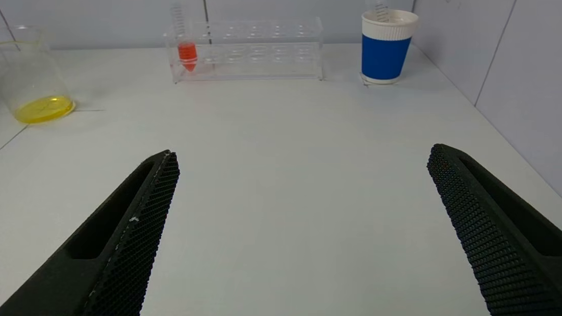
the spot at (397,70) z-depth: 49.8 cm.
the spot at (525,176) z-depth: 33.4 cm.
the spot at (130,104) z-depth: 47.7 cm.
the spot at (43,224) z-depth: 29.3 cm.
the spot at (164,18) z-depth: 65.6 cm.
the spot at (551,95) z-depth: 32.3 cm.
